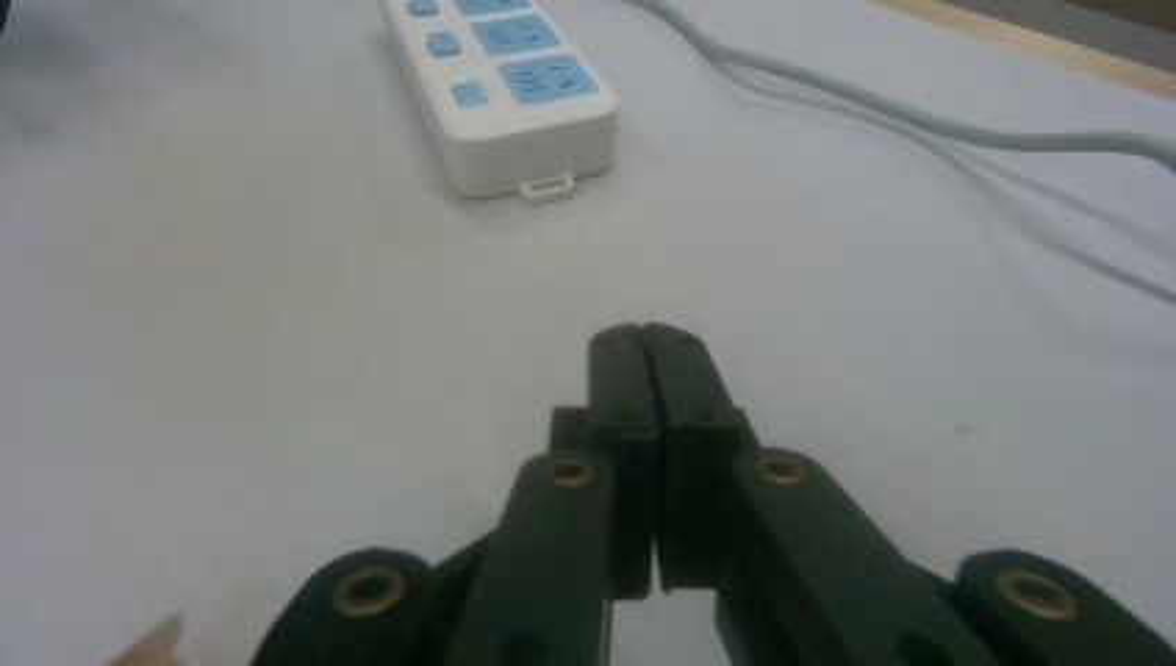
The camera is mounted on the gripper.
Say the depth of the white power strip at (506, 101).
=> Estimated at 0.235 metres.
